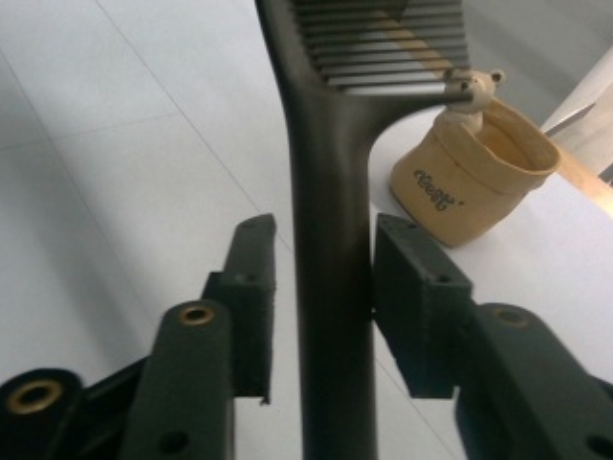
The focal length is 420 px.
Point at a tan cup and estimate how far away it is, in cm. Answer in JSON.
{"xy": [466, 177], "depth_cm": 25.5}
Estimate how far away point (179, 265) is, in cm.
23.0
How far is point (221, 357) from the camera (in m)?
0.062
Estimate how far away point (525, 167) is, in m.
0.276
